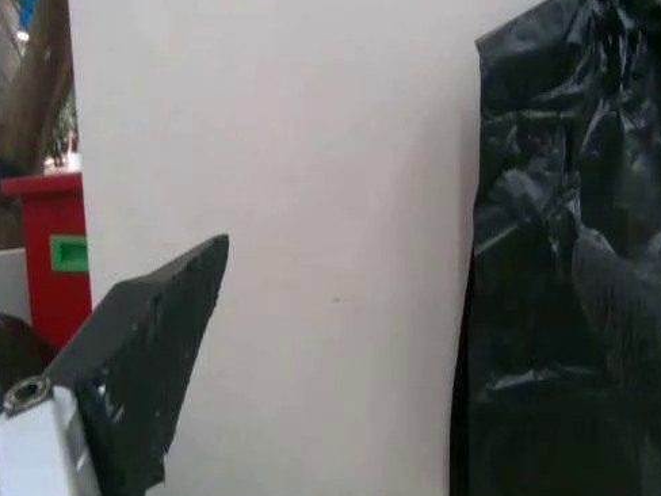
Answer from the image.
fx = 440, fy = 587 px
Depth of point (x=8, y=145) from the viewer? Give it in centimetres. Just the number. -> 82.4
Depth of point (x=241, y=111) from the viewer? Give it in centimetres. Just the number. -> 48.7
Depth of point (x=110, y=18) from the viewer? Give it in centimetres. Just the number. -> 48.2
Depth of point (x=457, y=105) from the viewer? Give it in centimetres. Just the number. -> 47.5
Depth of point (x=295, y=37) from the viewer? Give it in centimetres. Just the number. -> 47.4
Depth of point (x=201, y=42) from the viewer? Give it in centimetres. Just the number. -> 48.0
